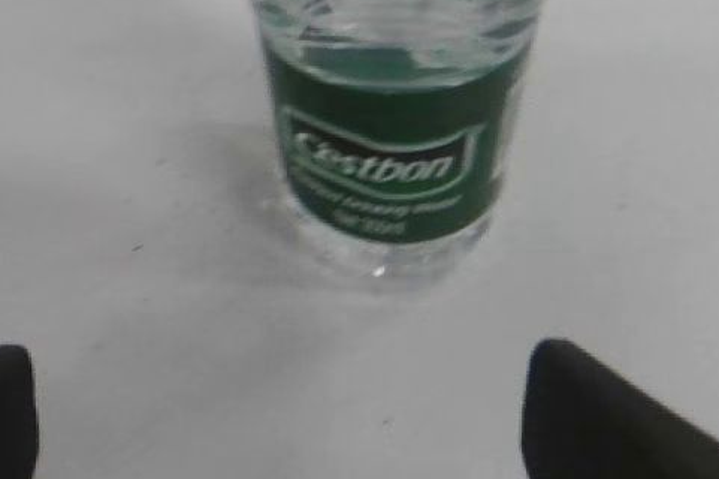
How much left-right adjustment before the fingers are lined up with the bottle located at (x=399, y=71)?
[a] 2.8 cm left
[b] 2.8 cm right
[b]
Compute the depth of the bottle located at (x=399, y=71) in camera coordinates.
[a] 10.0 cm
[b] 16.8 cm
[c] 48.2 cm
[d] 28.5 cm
[b]
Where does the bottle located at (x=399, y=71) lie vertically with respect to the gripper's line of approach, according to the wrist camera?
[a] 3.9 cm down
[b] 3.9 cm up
[b]
